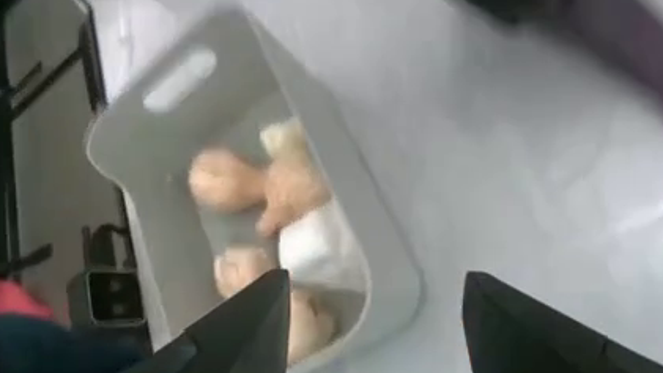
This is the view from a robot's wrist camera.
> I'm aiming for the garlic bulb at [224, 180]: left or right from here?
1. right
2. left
2. left
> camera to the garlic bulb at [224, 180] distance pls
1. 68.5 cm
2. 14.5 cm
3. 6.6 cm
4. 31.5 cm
4. 31.5 cm
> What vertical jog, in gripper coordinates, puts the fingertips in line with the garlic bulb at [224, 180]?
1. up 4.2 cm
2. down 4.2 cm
2. down 4.2 cm
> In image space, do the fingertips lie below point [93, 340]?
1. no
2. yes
1. no
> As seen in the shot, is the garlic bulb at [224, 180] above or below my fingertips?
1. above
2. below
1. above
